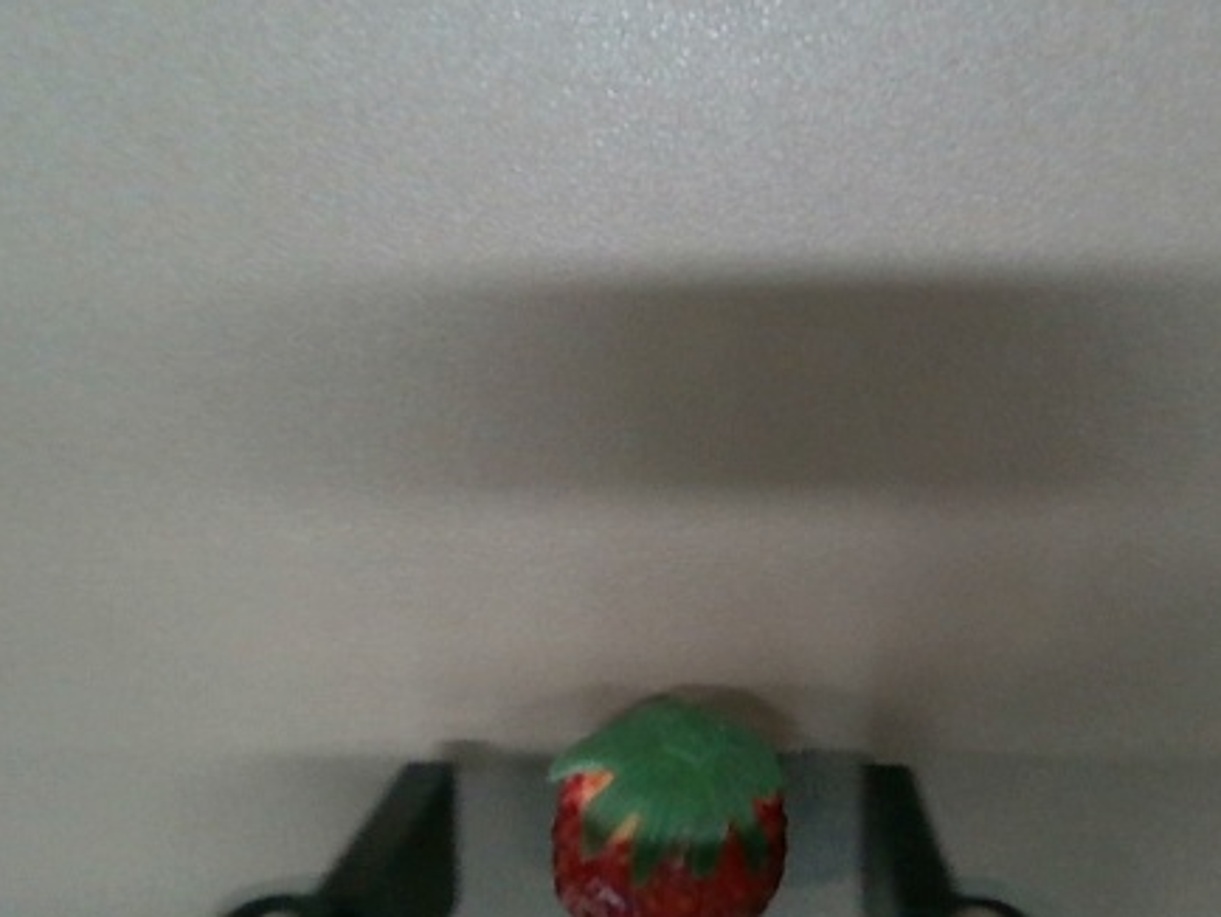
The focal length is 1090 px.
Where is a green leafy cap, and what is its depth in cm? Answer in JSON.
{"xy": [693, 774], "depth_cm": 13.3}
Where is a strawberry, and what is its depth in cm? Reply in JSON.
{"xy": [668, 828], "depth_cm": 12.9}
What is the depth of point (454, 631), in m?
0.152
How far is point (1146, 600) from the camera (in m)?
0.145
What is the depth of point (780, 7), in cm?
13.2
